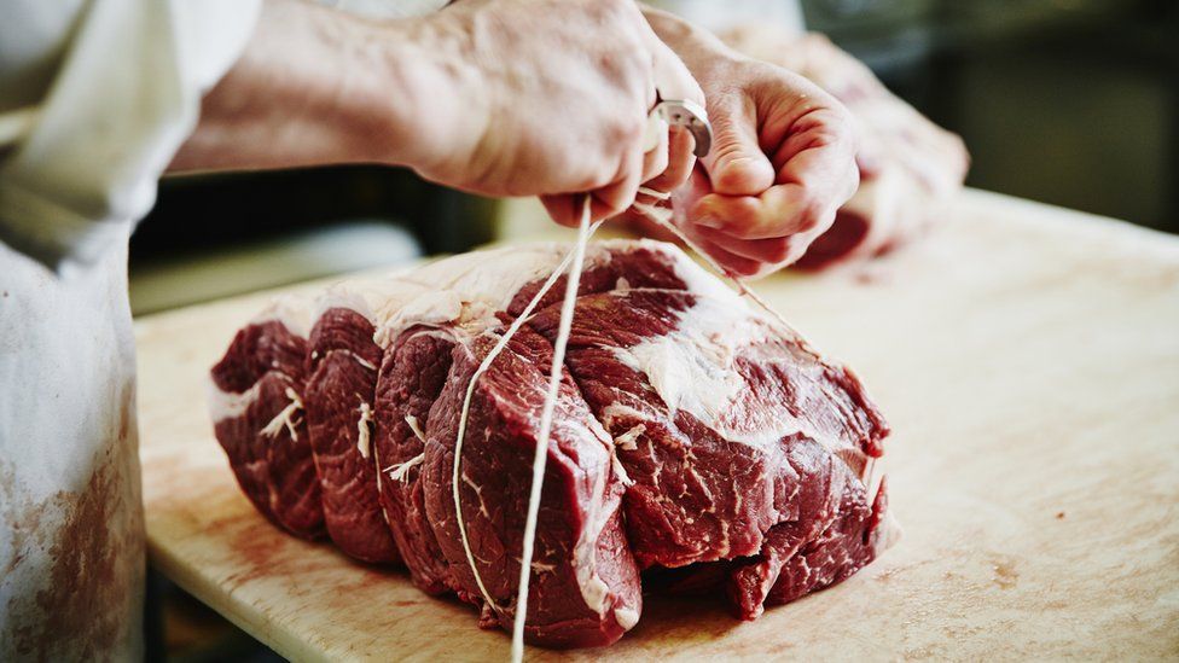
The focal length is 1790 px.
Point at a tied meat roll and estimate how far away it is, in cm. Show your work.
Location: (623, 438)
Edges: (218, 395), (880, 482)
Span in pixels = √((880 - 218)² + (482 - 395)²) = 668 px
Physical span ≈ 28.0 cm
Distance = focal length × physical span / span in pixels = 1790 × 28.0 / 668 = 75.0 cm
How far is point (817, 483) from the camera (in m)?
0.744
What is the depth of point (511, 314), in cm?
77.5
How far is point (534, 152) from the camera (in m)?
0.634
